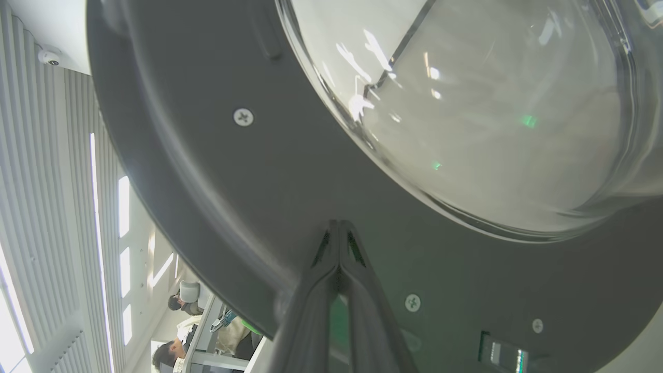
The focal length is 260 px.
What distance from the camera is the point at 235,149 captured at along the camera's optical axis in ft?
0.285

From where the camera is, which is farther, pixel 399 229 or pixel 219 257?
pixel 399 229

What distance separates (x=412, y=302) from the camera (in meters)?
0.099

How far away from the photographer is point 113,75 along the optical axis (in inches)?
3.01

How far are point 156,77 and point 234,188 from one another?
0.044 m

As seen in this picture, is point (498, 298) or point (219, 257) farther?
point (498, 298)

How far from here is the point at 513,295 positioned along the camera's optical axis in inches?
4.34

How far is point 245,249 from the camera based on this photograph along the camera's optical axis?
8.3 cm

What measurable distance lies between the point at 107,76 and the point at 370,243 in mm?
104

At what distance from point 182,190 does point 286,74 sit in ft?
0.184

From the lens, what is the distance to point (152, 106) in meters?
0.080

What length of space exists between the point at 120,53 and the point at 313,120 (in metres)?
0.066

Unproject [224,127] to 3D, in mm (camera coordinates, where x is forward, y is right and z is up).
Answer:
(86, -36, 20)

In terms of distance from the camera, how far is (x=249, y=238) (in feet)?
0.276

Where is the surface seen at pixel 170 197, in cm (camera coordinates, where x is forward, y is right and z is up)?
(7.9, -5.0, -0.3)

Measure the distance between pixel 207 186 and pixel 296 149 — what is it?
0.105 feet

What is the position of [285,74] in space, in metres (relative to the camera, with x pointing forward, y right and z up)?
(0.096, -0.017, 0.043)

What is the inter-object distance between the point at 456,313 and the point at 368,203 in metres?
0.058

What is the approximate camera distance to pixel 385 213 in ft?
0.333

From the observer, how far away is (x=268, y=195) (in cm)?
8.9
